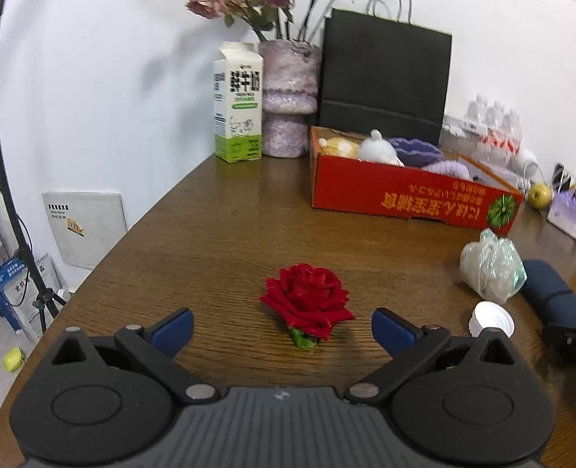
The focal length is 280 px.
The point at (240, 54) sits 43.0 centimetres from the camera.
Depth-wise, of the point at (352, 380) and the point at (335, 191), the nearer is the point at (352, 380).
As the crow flies, the point at (430, 97) to the point at (59, 242) is 131.6 centimetres.
The real-world distance between the point at (422, 280) and the point at (352, 380) is approximately 13.3 centimetres.
Depth-wise, of the point at (321, 160) and the point at (59, 242), the nearer is the point at (321, 160).
The point at (430, 97) appears at a camera distance of 46.1 centimetres.
The distance between the lens and the point at (422, 280) is 23.9 centimetres.
The distance separating the point at (240, 54) and the point at (321, 160) is roughly 29.8 centimetres.
